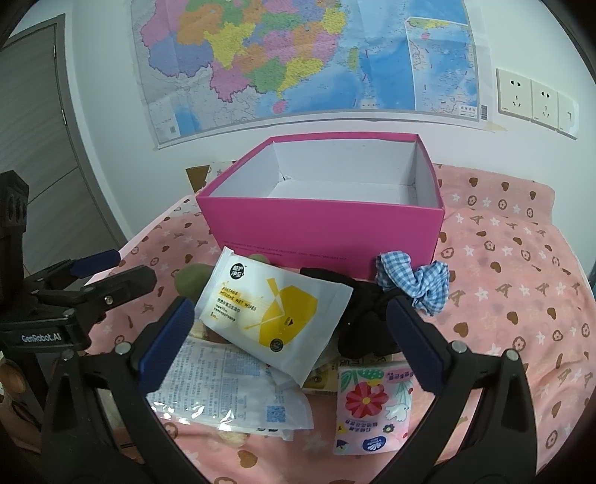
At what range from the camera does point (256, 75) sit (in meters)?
0.384

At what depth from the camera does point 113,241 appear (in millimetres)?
1080

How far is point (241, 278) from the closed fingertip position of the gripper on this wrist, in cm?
7.9

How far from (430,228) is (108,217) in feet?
4.837

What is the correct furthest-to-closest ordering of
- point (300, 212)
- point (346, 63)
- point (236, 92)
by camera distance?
point (236, 92) → point (346, 63) → point (300, 212)

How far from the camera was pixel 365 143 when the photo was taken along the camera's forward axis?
361 millimetres

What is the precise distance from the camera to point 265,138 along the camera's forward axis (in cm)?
47.0

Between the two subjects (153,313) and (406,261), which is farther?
(153,313)

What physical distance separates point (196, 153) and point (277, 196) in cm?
33.8

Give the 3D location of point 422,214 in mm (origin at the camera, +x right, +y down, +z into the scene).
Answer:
(109, -18, 166)

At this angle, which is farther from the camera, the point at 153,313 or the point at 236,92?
the point at 236,92

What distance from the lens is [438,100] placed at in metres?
0.287

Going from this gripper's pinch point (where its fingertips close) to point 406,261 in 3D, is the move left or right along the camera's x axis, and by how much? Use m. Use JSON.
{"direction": "right", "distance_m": 0.097}

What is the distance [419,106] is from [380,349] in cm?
39.0

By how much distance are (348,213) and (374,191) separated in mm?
210

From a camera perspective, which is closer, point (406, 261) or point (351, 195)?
point (406, 261)

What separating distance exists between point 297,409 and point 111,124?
112.5cm

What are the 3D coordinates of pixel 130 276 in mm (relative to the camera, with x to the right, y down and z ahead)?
(-77, 20, 90)

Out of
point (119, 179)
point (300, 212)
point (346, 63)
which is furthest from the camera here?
point (119, 179)

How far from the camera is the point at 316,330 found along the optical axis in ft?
0.511

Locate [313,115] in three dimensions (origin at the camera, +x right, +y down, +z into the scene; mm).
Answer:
(45, -233, 398)

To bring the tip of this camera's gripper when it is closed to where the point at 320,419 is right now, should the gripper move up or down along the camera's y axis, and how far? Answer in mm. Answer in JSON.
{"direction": "down", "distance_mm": 106}

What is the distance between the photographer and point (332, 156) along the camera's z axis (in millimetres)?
400

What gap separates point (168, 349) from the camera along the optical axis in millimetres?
73

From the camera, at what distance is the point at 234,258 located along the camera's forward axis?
210mm

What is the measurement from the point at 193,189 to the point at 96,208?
866 mm

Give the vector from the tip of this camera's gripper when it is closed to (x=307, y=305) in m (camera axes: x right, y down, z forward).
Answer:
(0.012, 0.016, 0.038)
